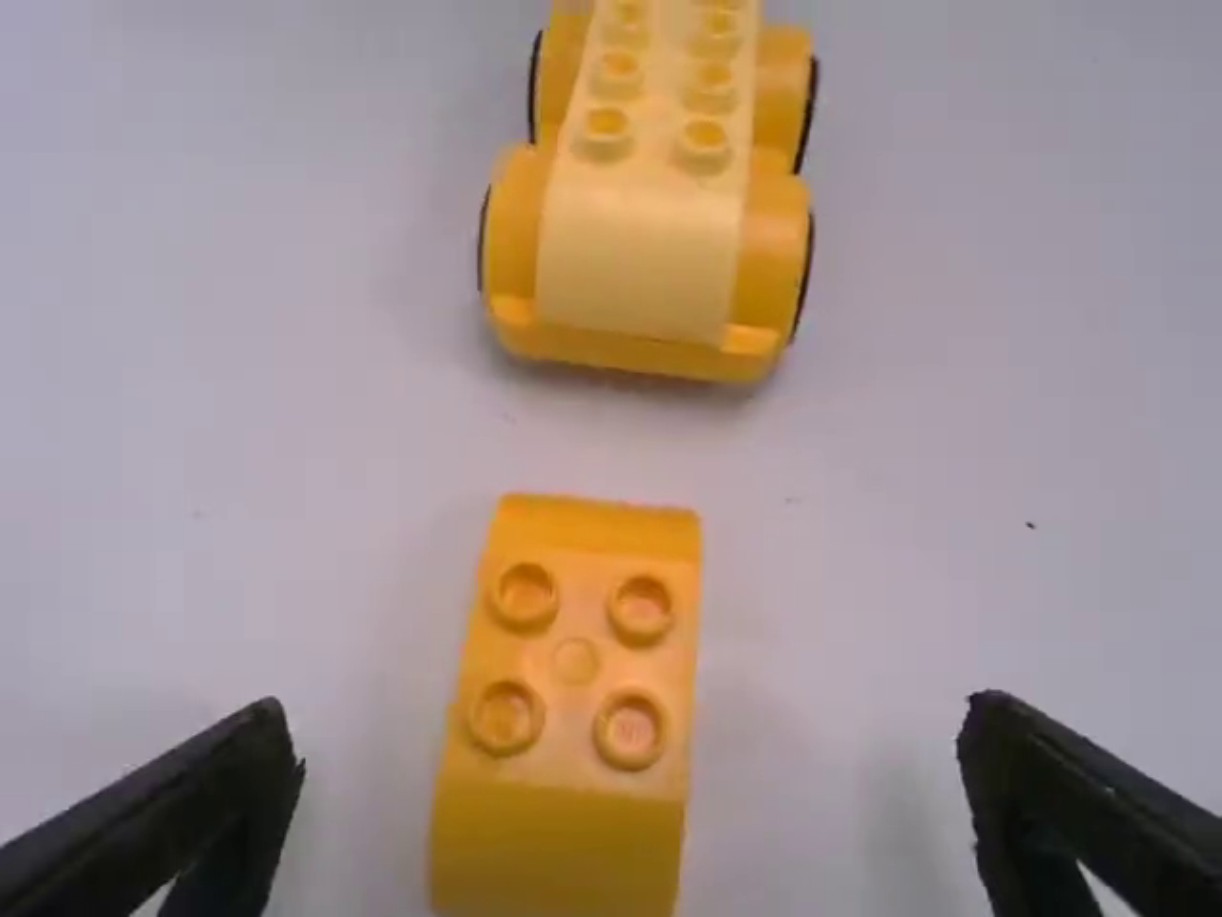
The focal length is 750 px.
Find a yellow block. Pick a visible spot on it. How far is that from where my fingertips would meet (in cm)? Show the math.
Where the fingertips would meet: pixel (631, 736), depth ≈ 9.5 cm
Yellow block: pixel (562, 782), depth ≈ 9.0 cm
Ahead = object depth − fingertip depth = 9.0 − 9.5 = -0.5 cm
Right of the fingertips ≈ -0.8 cm
Down from the fingertips ≈ 0.4 cm
Total distance = √(ahead² + right² + down²) = √((-0.5)² + (-0.8)² + 0.4²) = 1.0 cm
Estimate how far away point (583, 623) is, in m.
0.100
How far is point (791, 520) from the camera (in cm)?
13.4
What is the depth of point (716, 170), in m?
0.120
